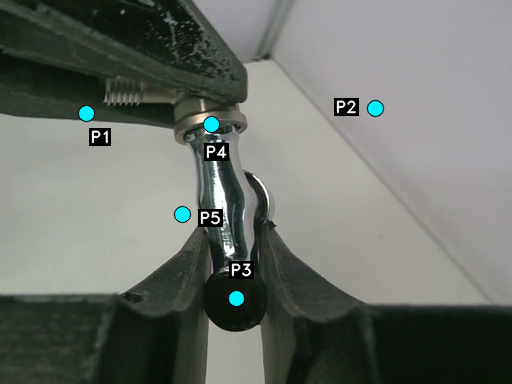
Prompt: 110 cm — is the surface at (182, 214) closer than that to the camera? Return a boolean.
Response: True

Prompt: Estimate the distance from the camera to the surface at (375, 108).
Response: 68.1 cm from the camera.

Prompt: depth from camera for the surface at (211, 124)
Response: 11.4 cm, roughly.

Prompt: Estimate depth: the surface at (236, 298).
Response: About 10.4 cm.

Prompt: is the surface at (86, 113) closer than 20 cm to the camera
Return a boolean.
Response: True

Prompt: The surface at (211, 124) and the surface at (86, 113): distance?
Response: Estimated: 4.7 cm.

